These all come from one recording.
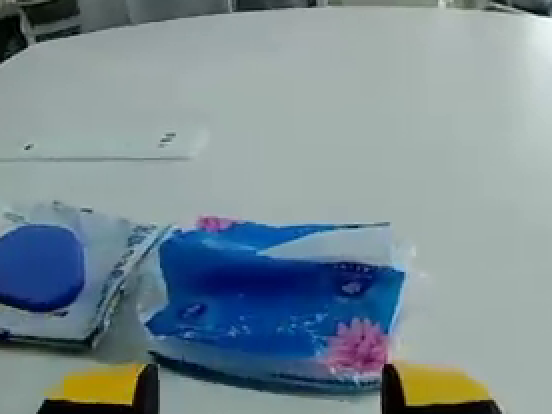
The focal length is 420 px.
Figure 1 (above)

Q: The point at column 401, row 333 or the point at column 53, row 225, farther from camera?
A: The point at column 53, row 225.
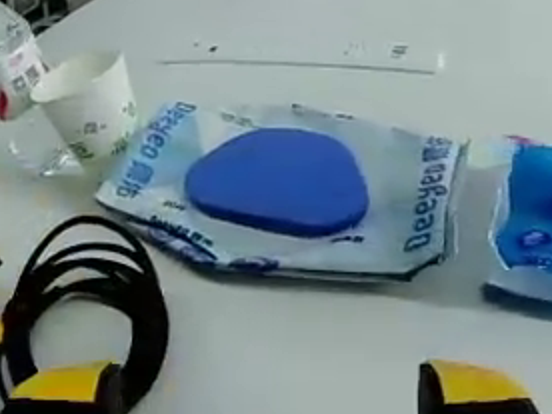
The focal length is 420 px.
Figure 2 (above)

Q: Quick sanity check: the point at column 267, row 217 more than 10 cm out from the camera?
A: Yes.
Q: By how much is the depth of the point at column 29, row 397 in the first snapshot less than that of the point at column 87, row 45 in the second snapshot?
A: 36.2 cm.
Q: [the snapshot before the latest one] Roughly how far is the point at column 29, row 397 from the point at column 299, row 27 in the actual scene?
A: 75.2 cm.
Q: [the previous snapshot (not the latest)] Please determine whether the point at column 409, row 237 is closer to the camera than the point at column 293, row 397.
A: No.
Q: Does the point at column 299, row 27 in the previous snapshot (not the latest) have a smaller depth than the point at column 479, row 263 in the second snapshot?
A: No.
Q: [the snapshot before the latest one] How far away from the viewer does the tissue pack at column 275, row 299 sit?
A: 22.2 cm.
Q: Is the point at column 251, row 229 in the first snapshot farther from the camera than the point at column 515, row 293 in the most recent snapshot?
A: Yes.
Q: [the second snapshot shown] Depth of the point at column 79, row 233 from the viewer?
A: 27.4 cm.
